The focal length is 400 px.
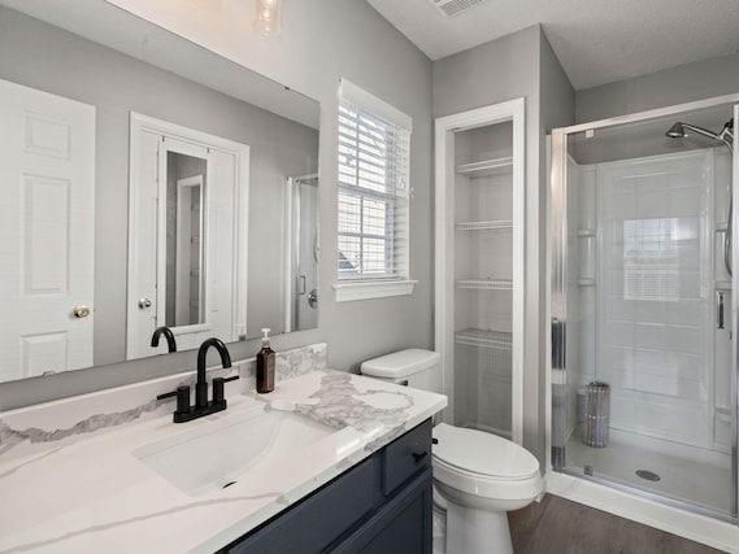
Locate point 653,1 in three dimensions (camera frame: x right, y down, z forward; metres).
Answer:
(1.44, -1.39, 2.02)

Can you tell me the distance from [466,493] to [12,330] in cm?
153

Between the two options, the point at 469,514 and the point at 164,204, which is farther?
the point at 469,514

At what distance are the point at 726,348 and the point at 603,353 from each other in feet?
1.95

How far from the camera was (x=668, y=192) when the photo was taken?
220 cm

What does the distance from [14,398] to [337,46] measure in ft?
5.64

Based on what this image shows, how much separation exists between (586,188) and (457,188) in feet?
2.52

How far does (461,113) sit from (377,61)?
2.13 ft

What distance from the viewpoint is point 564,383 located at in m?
2.32

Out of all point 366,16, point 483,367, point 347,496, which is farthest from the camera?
point 483,367

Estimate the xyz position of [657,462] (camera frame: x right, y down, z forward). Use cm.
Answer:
(164, 105, 227)

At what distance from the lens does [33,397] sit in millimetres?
959

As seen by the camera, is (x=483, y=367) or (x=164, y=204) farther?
(x=483, y=367)

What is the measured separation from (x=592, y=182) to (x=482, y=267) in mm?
867

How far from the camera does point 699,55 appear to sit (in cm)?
253

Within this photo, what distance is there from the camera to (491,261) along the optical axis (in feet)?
9.29

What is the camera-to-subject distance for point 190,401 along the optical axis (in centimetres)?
120

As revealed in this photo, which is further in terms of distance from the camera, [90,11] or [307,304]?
[307,304]

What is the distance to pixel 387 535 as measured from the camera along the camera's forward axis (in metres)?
1.07

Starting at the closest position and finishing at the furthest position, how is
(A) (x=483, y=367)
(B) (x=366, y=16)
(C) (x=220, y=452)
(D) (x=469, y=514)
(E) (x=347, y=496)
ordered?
(E) (x=347, y=496)
(C) (x=220, y=452)
(D) (x=469, y=514)
(B) (x=366, y=16)
(A) (x=483, y=367)

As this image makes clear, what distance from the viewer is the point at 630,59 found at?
2.58 m

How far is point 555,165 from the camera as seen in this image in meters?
2.28

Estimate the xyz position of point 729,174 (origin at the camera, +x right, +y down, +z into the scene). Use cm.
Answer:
(172, -49, 191)
